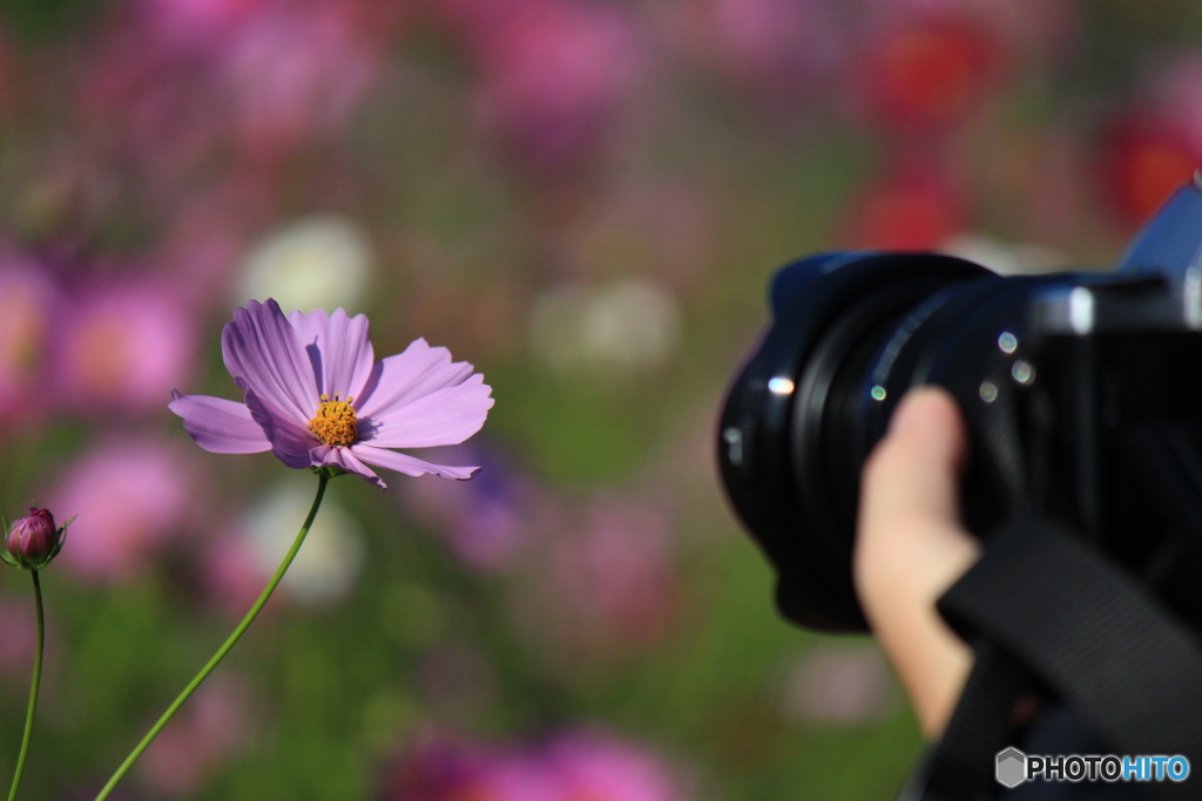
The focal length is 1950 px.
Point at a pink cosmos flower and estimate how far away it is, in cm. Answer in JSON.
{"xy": [336, 396], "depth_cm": 39.5}
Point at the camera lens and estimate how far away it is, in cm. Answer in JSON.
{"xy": [856, 398], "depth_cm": 50.1}
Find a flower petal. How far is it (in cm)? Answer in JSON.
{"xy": [433, 418], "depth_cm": 39.9}
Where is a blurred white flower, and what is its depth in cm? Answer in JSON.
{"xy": [606, 326], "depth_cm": 95.2}
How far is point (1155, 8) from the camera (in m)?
1.009
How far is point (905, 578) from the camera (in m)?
0.405
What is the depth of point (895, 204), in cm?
98.8
